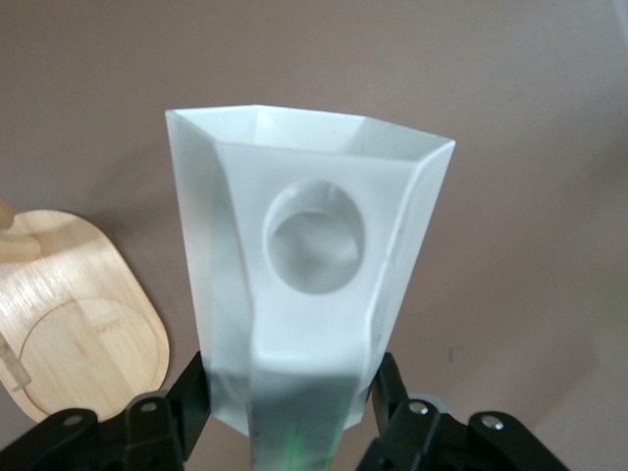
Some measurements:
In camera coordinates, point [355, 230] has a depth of 108 mm.
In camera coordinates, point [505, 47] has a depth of 560 mm.
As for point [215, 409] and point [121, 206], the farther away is point [121, 206].
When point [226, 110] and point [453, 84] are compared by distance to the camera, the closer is point [226, 110].
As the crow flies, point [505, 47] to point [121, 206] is 570 mm.
